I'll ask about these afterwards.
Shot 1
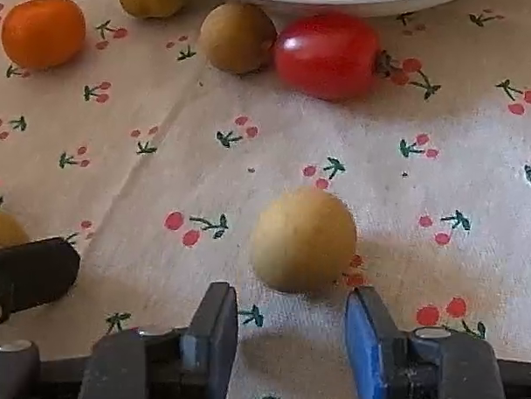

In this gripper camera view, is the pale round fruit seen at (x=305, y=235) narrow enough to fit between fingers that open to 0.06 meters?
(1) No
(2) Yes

(2)

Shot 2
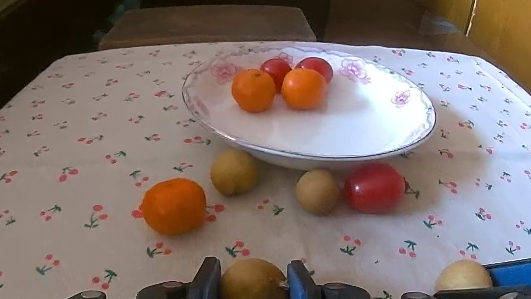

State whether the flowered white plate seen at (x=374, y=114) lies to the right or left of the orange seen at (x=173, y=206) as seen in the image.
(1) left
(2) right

(2)

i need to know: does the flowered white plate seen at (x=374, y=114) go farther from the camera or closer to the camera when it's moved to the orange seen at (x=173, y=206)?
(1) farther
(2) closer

(2)

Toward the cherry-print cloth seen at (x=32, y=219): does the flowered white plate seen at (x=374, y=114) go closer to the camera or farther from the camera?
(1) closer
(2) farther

(1)

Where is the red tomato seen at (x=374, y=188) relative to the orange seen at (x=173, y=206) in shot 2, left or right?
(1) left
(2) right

(2)

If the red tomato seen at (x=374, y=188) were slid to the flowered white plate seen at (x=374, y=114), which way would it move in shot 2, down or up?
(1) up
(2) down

(1)

